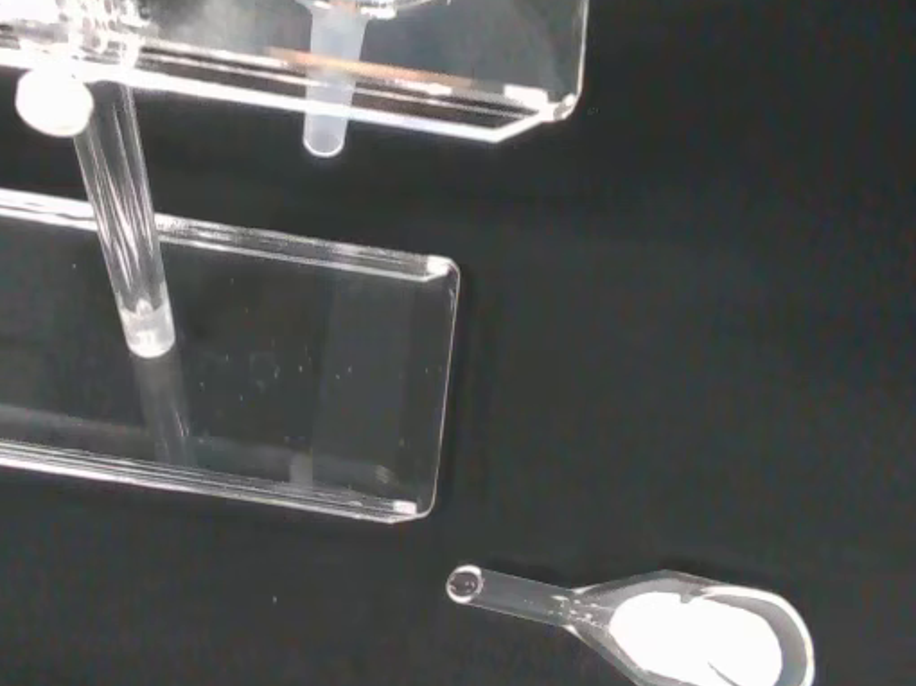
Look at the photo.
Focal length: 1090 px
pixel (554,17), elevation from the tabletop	18.5 centimetres.
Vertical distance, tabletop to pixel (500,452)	0.0 centimetres.
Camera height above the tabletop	32.7 centimetres.
